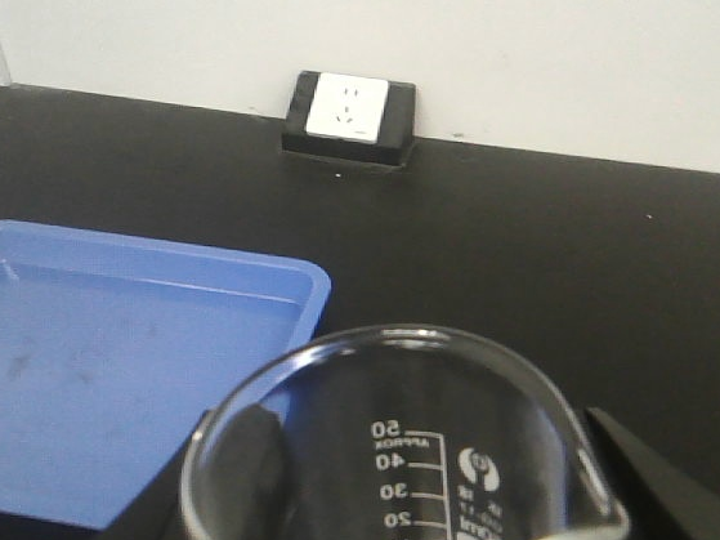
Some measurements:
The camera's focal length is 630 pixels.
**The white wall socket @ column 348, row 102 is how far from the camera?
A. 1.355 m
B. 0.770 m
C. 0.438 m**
B

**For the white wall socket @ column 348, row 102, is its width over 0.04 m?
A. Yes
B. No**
A

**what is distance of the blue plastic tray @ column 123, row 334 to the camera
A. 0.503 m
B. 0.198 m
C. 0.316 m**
A

